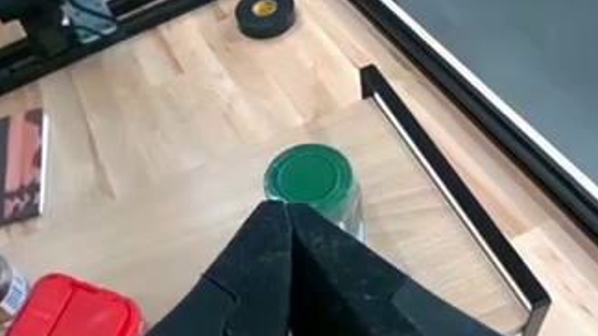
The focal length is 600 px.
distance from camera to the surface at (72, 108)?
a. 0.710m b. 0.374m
a. 0.710m
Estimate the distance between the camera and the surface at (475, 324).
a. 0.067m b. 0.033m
a. 0.067m
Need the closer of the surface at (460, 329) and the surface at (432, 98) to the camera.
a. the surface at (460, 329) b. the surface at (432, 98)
a. the surface at (460, 329)
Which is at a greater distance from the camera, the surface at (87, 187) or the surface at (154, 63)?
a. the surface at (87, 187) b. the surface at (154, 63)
b. the surface at (154, 63)
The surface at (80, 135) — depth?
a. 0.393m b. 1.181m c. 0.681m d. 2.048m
c. 0.681m
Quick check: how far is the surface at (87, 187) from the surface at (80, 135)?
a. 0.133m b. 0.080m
b. 0.080m
